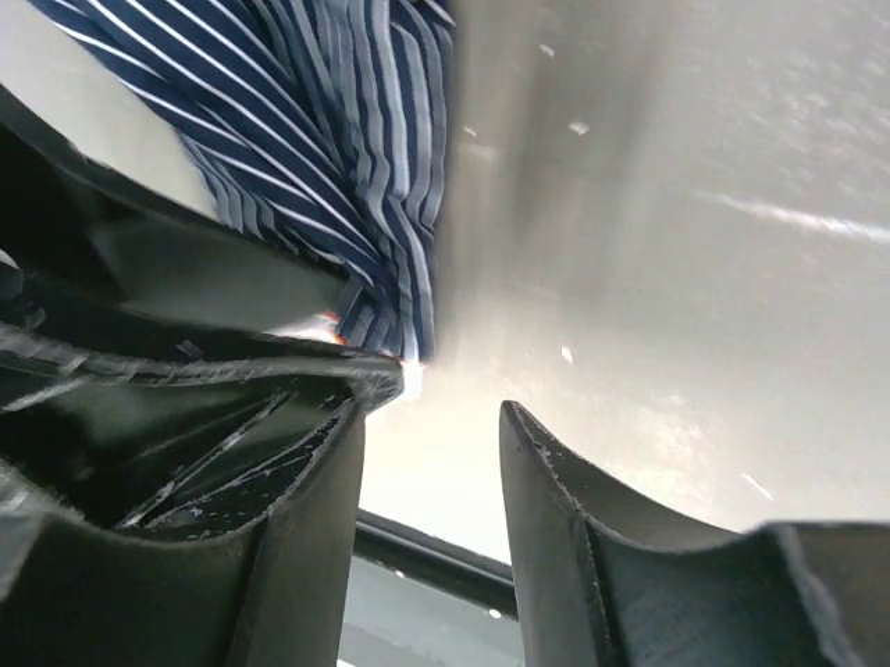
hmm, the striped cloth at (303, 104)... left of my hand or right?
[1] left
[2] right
1
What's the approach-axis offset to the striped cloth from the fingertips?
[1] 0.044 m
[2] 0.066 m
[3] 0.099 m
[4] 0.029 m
2
